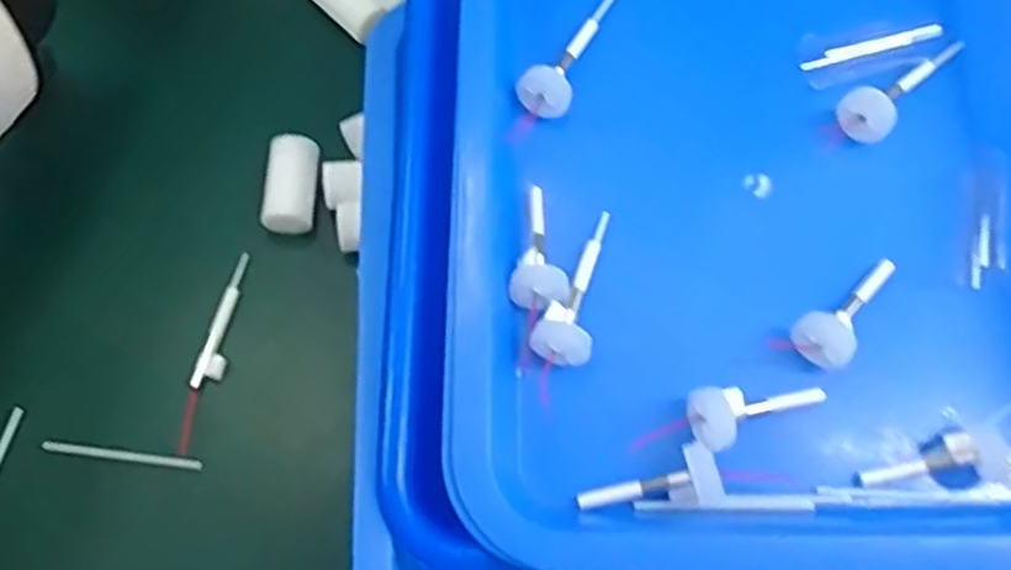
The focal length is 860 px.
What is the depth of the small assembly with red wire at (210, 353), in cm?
34.9
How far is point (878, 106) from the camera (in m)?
0.33
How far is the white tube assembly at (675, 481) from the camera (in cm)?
28.8
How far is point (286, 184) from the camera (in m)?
0.37
